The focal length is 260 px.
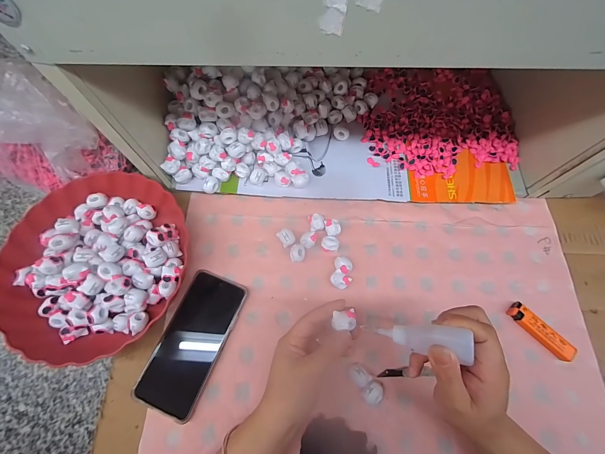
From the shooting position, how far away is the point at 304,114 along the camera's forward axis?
0.421 m

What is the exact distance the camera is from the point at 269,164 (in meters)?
0.399

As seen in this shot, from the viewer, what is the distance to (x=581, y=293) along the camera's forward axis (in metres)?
0.365

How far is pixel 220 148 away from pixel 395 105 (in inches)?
12.10

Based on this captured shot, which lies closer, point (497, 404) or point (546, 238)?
point (497, 404)

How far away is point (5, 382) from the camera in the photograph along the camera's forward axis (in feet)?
1.060

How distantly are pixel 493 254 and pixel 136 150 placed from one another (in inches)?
19.57

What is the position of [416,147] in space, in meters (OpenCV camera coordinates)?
(0.185, -0.129, 0.428)

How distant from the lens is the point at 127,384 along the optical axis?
315mm

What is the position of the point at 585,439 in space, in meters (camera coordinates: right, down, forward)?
(0.327, 0.245, 0.304)

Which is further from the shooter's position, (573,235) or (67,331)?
(573,235)

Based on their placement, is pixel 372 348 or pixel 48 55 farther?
pixel 372 348

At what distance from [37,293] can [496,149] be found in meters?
0.691

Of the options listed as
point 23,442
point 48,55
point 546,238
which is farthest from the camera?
point 546,238

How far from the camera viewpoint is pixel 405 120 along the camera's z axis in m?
0.440

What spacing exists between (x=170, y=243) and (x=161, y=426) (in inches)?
8.49

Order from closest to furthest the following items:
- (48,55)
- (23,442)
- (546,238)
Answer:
(48,55) < (23,442) < (546,238)

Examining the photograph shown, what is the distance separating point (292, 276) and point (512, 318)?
0.299 m

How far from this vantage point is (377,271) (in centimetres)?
37.3

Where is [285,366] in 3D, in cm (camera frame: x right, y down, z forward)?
(-1.7, 14.0, 26.4)

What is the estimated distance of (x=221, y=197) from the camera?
40.4cm

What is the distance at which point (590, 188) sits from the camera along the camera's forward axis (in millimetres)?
388

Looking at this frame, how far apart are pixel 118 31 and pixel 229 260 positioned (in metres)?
0.268
